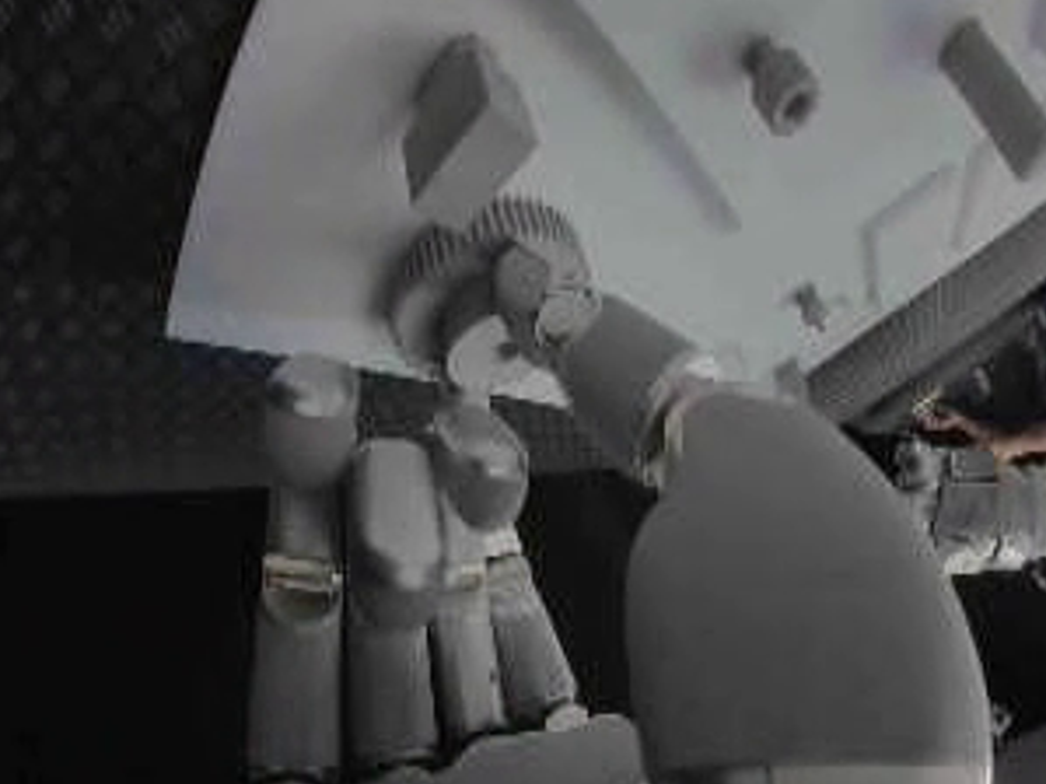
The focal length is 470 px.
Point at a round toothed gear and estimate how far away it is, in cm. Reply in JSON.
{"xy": [442, 285], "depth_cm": 11.4}
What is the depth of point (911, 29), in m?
0.086
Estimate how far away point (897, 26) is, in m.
0.084
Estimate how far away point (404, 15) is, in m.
0.067
